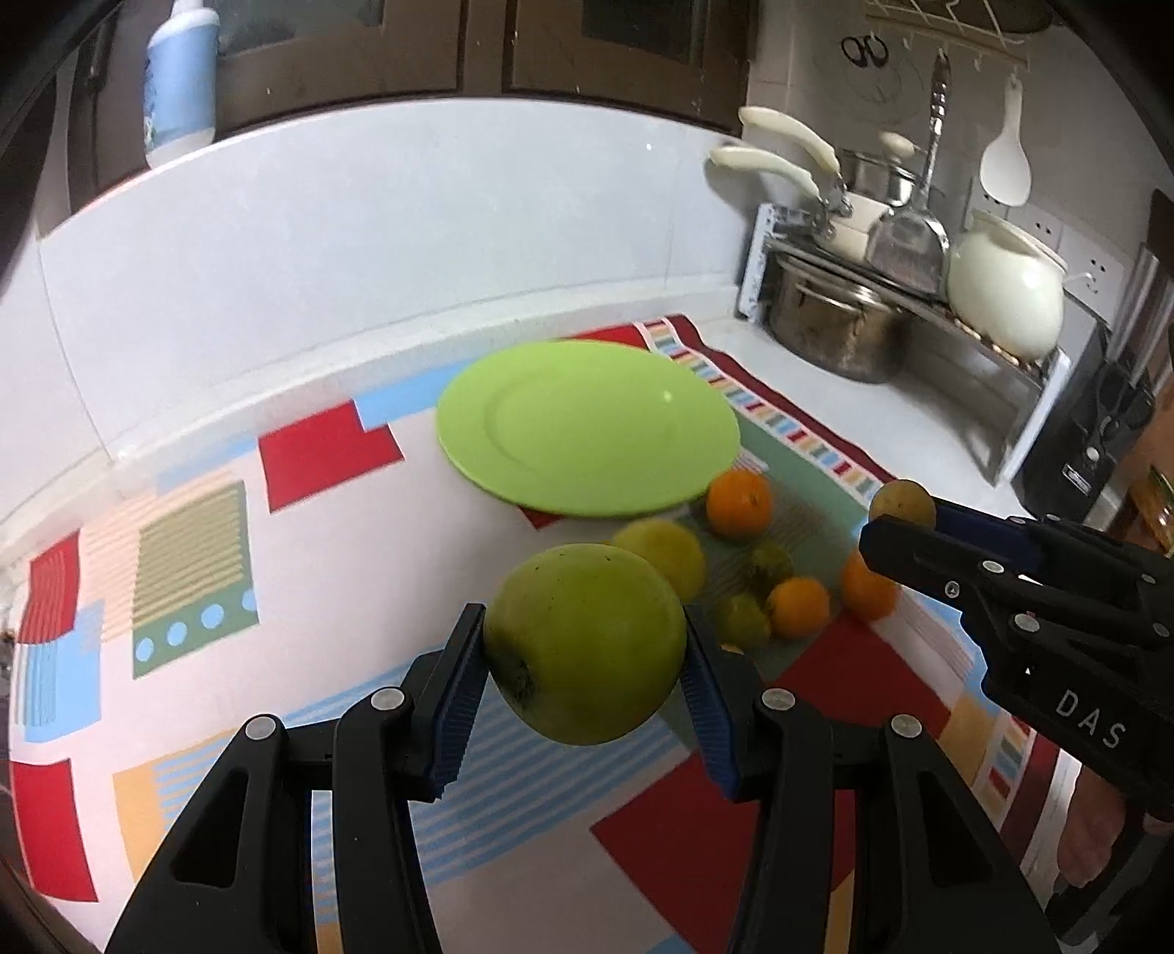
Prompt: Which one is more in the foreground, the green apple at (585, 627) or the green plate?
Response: Pretty sure it's the green apple.

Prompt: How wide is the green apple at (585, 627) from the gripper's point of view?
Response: Roughly 45 millimeters.

